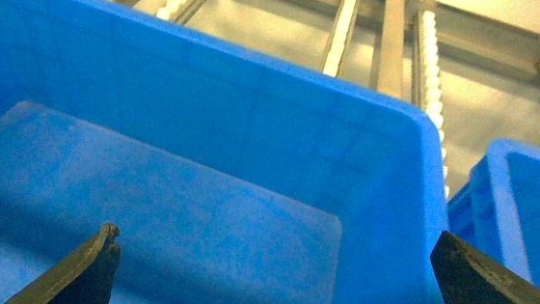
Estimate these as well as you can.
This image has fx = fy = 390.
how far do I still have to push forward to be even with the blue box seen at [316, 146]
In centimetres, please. 23.2
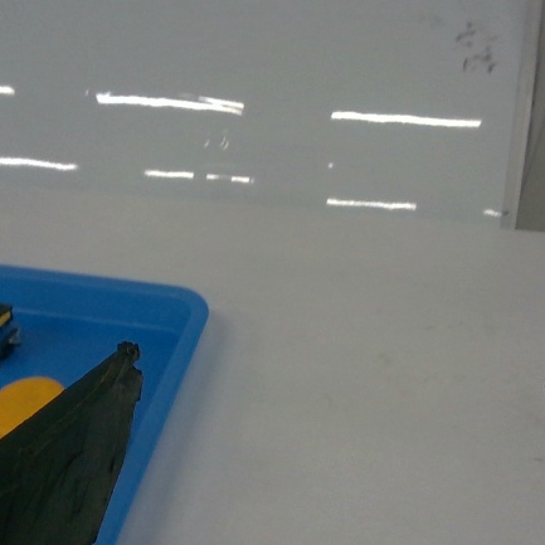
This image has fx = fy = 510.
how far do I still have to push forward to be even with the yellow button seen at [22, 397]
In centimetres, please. 11.3
